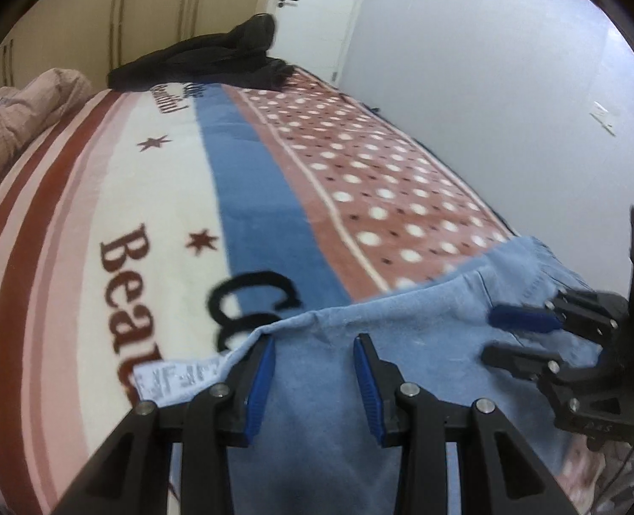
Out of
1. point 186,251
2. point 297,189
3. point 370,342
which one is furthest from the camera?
point 297,189

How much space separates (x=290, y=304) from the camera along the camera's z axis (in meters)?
0.179

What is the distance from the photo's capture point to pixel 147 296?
0.522 feet

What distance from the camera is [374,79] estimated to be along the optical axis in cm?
183.7

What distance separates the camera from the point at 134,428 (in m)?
0.050

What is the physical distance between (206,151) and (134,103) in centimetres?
36.9

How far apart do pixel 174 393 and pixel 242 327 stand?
6.9cm

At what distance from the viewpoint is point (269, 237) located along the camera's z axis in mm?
214

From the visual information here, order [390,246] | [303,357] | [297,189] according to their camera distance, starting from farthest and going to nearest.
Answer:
[297,189] → [390,246] → [303,357]

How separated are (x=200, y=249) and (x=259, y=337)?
0.353 feet

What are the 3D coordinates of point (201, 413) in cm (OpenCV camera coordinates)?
(-3.4, 4.6, 6.1)

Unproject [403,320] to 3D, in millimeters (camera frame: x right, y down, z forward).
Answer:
(51, 37, 144)

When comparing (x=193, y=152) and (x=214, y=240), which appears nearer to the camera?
(x=214, y=240)

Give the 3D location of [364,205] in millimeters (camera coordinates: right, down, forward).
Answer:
(50, -55, 267)

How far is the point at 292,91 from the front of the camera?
0.516m

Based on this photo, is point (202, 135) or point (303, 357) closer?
point (303, 357)

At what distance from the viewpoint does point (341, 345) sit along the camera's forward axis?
134 mm

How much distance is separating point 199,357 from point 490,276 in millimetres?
208

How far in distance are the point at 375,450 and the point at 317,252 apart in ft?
0.503

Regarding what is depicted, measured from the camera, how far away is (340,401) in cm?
11.8

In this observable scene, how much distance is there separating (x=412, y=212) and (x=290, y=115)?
28.6 cm

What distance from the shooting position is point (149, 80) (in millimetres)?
489

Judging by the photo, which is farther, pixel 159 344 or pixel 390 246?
pixel 390 246
